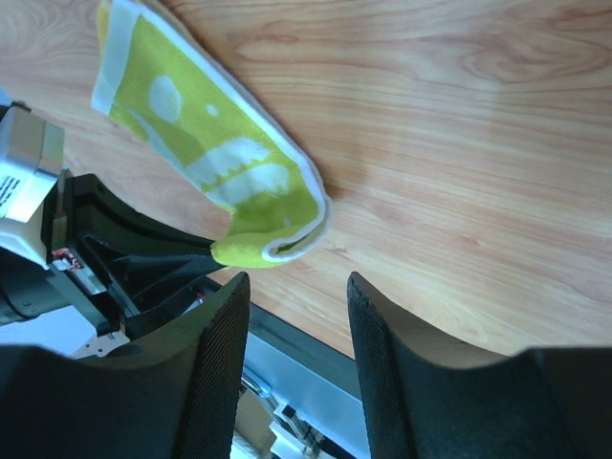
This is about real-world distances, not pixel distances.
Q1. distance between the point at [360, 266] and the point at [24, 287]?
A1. 22.2 centimetres.

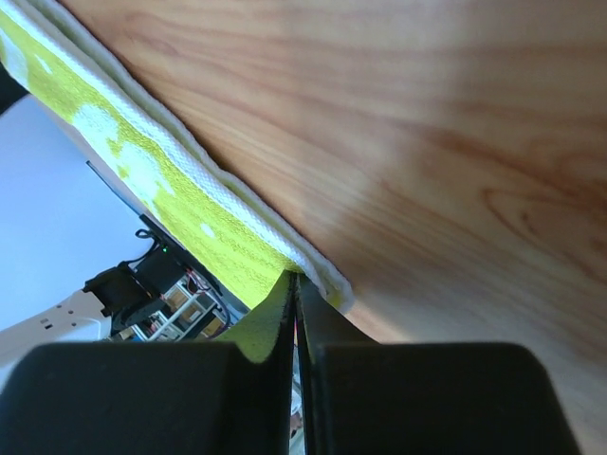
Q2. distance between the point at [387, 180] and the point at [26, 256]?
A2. 86.7 centimetres.

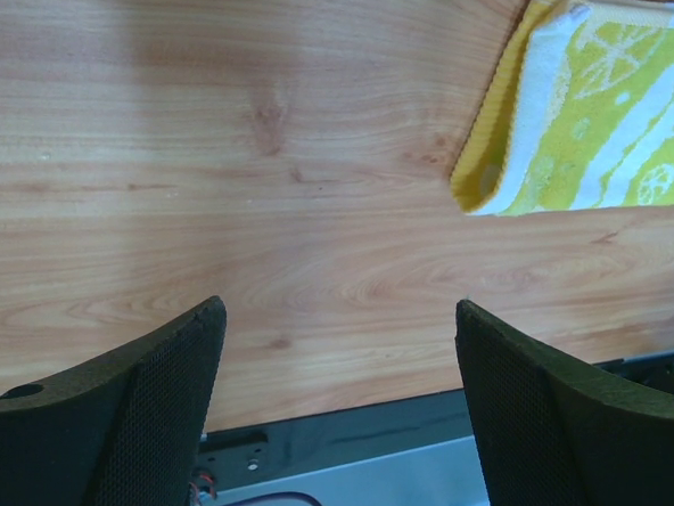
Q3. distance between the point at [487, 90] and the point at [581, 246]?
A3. 18.4 centimetres.

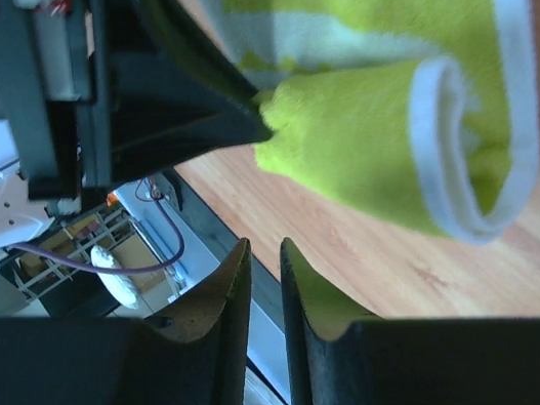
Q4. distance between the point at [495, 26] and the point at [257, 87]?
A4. 11.1 centimetres.

